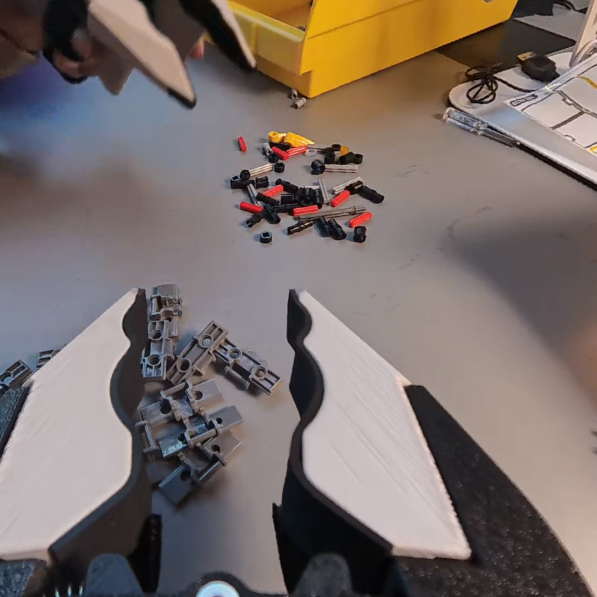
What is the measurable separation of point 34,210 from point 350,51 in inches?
11.33

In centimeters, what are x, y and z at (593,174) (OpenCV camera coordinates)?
(18.2, -7.5, 32.0)

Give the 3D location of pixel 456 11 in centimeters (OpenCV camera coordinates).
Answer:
(13.4, -25.7, 44.4)

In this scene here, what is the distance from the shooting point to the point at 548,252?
0.276 metres

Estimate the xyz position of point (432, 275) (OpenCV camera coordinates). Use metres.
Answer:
(0.070, -0.010, 0.257)

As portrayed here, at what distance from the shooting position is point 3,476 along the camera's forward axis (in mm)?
61

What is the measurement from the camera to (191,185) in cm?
30.4

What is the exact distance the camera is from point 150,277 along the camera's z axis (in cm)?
24.1

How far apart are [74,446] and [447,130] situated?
366mm

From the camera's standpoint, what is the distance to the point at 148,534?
5.86 inches

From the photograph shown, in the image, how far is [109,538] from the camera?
0.198 ft

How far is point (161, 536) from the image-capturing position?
0.490ft

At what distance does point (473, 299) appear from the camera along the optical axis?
246 millimetres

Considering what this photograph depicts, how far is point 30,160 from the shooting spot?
12.49 inches

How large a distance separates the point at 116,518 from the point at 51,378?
3.9 centimetres
